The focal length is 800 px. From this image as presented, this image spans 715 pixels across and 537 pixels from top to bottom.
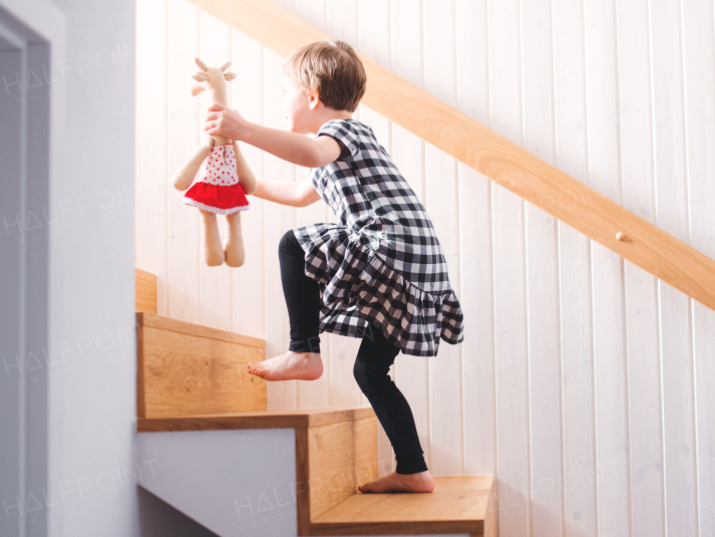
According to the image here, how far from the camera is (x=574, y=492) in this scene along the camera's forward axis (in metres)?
1.89

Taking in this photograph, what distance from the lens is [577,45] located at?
2.04m

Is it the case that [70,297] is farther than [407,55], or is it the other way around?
[407,55]

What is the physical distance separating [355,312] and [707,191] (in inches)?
39.8

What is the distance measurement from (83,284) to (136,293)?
0.65 metres

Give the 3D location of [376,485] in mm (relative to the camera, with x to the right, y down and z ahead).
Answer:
(42, 455, 1663)

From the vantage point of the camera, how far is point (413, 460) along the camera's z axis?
1.65 m

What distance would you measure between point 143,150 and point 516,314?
1.08 meters

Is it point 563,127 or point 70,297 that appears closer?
point 70,297

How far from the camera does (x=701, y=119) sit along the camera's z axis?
1.96 m

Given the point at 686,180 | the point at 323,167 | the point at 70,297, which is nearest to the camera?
the point at 70,297

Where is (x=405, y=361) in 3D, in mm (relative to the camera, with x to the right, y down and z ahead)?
(123, 235, 1993)

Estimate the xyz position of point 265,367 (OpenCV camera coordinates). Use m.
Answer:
(-0.18, 0.20, 1.65)

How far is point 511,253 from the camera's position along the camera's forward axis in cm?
199

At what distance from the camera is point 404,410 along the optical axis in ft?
5.36

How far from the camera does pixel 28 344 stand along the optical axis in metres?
1.24

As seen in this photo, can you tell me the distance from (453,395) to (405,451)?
1.20 feet

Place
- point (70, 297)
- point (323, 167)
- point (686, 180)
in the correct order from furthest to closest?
point (686, 180), point (323, 167), point (70, 297)

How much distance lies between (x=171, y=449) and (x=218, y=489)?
0.37ft

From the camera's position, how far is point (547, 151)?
2.02 meters

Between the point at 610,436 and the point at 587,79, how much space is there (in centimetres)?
91

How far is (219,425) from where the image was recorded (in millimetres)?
1420

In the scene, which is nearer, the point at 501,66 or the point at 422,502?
the point at 422,502
